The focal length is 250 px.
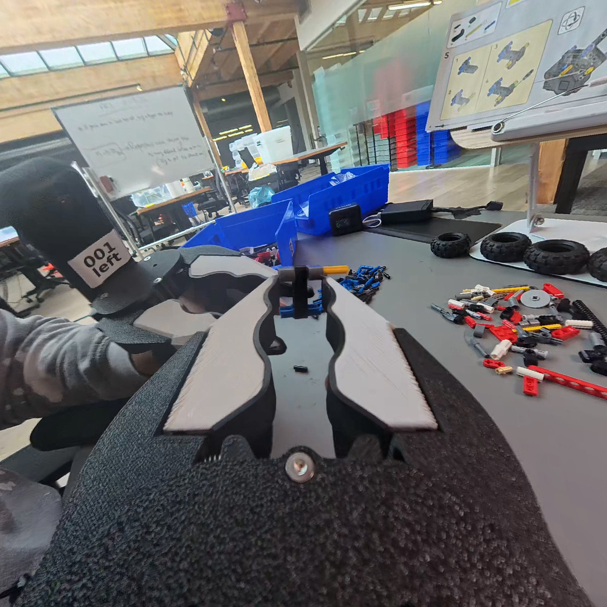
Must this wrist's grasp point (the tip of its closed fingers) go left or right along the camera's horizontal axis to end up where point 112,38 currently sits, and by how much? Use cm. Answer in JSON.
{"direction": "left", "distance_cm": 280.1}

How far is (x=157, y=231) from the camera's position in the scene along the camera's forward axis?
3031 mm

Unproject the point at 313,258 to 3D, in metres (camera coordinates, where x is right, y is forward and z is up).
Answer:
(0.022, 0.547, 0.097)

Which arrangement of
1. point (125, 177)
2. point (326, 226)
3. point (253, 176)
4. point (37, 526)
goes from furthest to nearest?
point (253, 176) → point (125, 177) → point (326, 226) → point (37, 526)

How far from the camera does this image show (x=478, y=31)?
312 millimetres

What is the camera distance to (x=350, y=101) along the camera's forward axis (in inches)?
190.71

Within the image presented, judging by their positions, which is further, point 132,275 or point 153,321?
point 132,275

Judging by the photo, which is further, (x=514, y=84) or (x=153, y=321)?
(x=514, y=84)

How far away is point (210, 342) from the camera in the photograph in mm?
89

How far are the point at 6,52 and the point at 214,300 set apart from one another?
19.359 feet

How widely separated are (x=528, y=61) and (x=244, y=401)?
44.5 centimetres

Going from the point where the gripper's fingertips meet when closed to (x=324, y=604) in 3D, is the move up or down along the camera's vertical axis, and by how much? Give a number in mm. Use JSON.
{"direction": "down", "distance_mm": 58}

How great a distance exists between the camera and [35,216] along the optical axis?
144mm

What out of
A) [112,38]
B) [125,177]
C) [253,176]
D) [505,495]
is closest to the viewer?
[505,495]

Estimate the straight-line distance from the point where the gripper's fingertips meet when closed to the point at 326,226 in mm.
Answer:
544

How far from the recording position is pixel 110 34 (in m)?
3.67

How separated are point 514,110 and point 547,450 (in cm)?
35.3

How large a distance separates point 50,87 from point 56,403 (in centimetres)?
751.7

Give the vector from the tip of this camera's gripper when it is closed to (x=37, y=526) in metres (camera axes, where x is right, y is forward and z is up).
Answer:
(-0.193, 0.032, -0.177)

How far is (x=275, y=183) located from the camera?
324.2 cm

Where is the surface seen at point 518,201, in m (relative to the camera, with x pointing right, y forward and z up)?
(1.846, 2.185, 0.877)

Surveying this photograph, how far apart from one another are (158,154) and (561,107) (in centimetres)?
250.5

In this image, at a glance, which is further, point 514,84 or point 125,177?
point 125,177

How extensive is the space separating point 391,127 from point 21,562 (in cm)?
585.1

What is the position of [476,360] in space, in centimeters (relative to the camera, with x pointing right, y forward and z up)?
(16.3, 24.0, -5.4)

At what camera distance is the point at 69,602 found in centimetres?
3.7

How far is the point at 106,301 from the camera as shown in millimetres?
183
